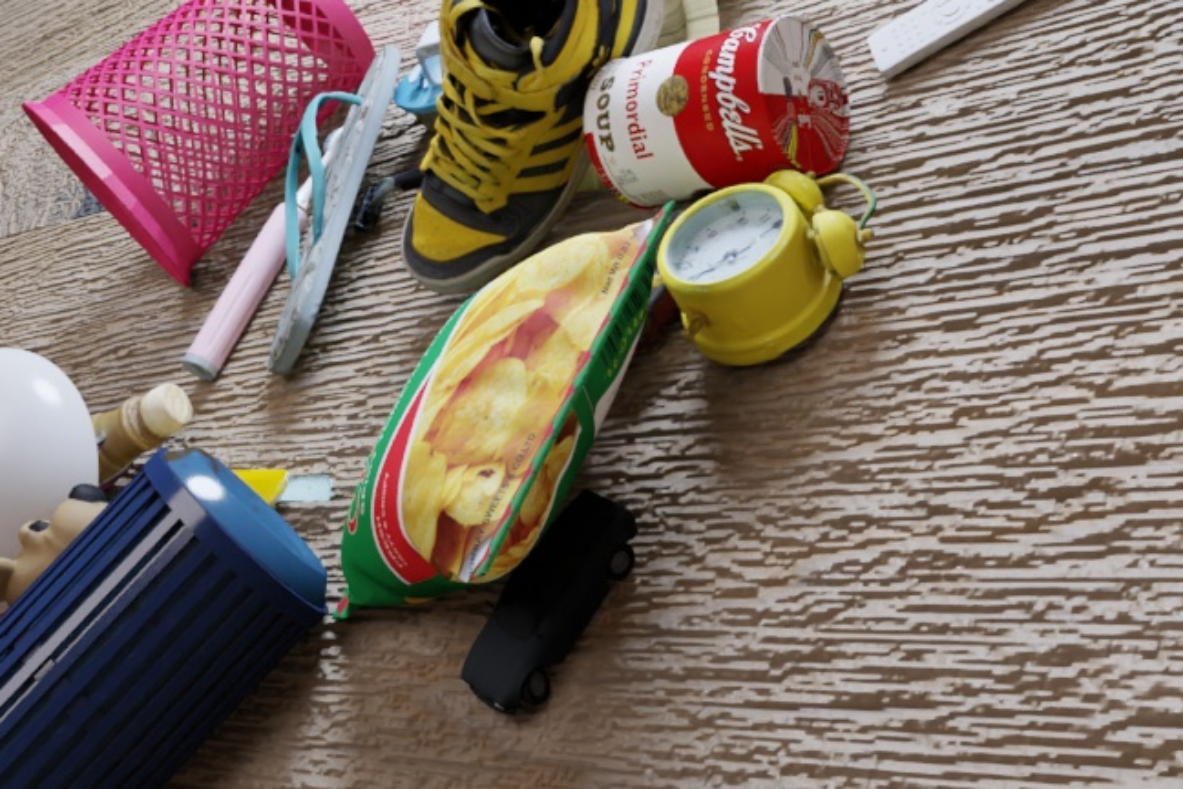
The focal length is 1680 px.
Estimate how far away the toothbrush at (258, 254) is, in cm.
121.1
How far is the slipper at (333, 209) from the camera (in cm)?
116.0
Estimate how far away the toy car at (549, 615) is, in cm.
79.1
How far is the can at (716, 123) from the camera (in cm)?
91.1
